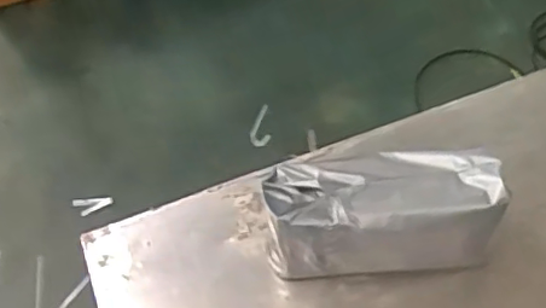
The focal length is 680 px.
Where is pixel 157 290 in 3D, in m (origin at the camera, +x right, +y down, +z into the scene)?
(-0.146, 0.173, 0.866)

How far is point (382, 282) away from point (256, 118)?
1204mm

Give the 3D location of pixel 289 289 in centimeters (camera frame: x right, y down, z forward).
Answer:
(2.0, 17.0, 87.0)

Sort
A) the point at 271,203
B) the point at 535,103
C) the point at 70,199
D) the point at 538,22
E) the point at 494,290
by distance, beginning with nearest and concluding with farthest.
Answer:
the point at 271,203, the point at 494,290, the point at 535,103, the point at 70,199, the point at 538,22

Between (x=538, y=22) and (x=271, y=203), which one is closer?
(x=271, y=203)

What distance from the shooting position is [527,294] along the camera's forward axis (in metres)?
0.845

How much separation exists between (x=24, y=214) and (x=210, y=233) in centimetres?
126.4

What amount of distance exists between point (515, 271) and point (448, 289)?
8.3 cm

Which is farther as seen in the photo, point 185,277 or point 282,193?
point 185,277

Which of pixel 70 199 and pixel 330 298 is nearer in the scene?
pixel 330 298

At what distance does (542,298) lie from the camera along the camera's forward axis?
0.839 meters

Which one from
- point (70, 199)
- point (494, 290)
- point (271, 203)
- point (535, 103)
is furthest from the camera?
point (70, 199)

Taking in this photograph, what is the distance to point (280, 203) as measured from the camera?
76.4 cm

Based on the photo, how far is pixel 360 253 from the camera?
0.827 m

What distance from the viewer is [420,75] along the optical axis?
201.7 cm

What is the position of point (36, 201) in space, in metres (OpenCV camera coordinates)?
(-0.697, 0.140, 1.994)

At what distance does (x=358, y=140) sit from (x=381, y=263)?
0.725 ft

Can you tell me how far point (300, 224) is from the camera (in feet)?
2.532

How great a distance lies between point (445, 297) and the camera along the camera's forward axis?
2.827 ft

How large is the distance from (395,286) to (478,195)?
0.174 m

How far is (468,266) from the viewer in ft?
2.859

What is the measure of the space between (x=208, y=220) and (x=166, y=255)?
0.077m

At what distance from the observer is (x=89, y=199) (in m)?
1.942
